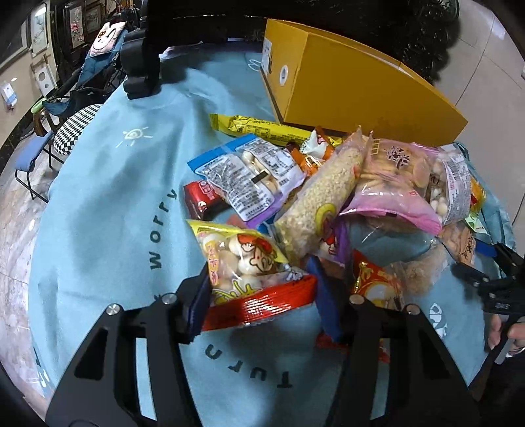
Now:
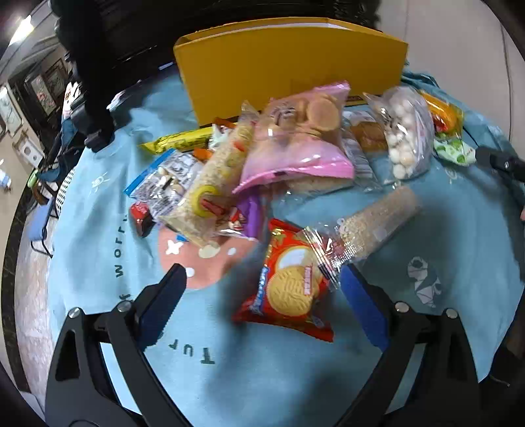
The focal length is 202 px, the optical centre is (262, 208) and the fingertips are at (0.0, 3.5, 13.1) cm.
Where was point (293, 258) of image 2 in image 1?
[377, 292]
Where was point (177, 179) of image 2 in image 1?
[272, 176]
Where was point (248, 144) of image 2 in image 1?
[360, 173]
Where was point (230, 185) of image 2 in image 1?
[340, 208]
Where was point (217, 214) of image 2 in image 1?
[324, 234]
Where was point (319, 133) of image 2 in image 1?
[413, 187]
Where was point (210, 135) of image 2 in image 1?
[299, 138]
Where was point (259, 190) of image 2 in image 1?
[346, 216]
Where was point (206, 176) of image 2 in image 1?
[329, 193]
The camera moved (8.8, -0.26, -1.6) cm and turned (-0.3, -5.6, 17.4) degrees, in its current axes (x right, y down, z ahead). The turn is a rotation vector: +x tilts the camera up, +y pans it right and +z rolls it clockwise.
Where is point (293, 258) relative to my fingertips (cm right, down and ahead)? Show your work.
In image 1: (377, 292)
Lens distortion: too large to triangulate
Estimated depth ~ 12.2 cm
Right of the camera = (x - centre x) * depth / focal length = (293 - 262) * 12.2 / 202 = 1.9 cm
Down from the camera = (y - centre y) * depth / focal length = (258 - 208) * 12.2 / 202 = 3.0 cm
From the fingertips = (right, down, depth) - fingertips = (1.9, 3.0, 12.2) - (0.0, 3.5, 13.1) = (1.9, -0.5, -0.9) cm
Between the fingers? yes
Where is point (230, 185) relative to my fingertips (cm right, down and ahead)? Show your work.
In image 1: (340, 208)
Lens distortion: small
Without the rotation = (340, 208) rotated by (0.3, 5.6, -17.4) degrees = (359, 180)
Parallax in x = 359 - 230 = 129 px
Pixels from centre = 359 - 262 = 97 px
Depth = (focal length * move right - pixels from centre * move ahead) / parallax = (202 * 8.8 - 97 * (-1.6)) / 129 = (1777.6 - (-155.2)) / 129 = 1932.8 / 129 = 15.0 cm
Right of the camera = (x - centre x) * depth / focal length = (230 - 262) * 15.0 / 202 = -2.4 cm
Down from the camera = (y - centre y) * depth / focal length = (185 - 208) * 15.0 / 202 = -1.7 cm
From the fingertips = (right, down, depth) - fingertips = (-2.4, -1.7, 15.0) - (0.0, 3.5, 13.1) = (-2.4, -5.2, 1.9) cm
Between the fingers? no
